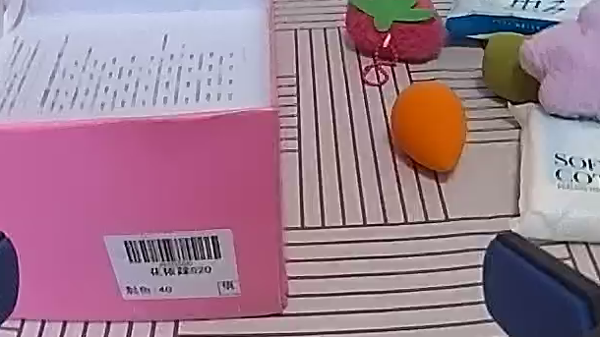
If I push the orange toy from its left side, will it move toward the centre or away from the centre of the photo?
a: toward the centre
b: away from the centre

b

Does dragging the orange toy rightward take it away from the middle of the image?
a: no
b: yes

b

